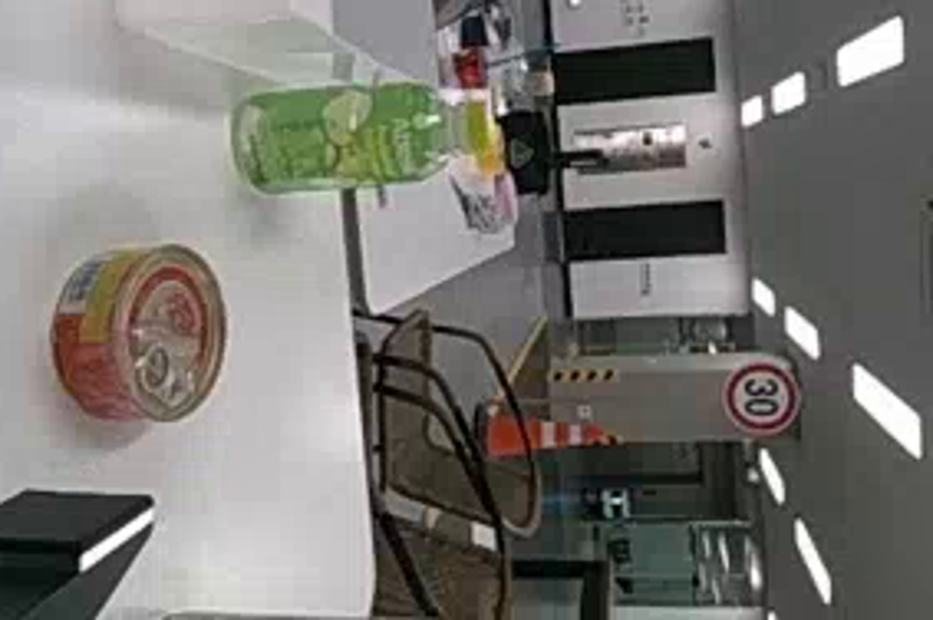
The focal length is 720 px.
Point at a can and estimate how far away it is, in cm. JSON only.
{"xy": [140, 334], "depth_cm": 29.2}
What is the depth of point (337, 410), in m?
0.546
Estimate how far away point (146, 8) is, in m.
0.329
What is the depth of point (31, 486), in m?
0.266
